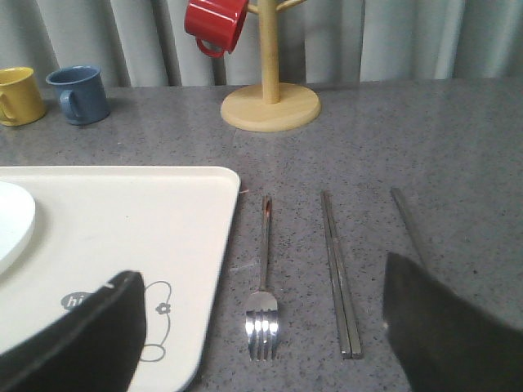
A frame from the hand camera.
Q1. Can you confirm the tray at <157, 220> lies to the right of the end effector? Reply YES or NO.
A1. NO

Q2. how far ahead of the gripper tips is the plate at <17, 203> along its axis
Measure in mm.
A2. 287

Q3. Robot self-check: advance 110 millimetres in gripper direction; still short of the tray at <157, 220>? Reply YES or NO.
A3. YES

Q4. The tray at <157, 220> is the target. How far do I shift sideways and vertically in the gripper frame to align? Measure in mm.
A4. 107 to the left; 103 down

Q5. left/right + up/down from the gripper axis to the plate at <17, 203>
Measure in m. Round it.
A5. 0.25 to the left; 0.09 down

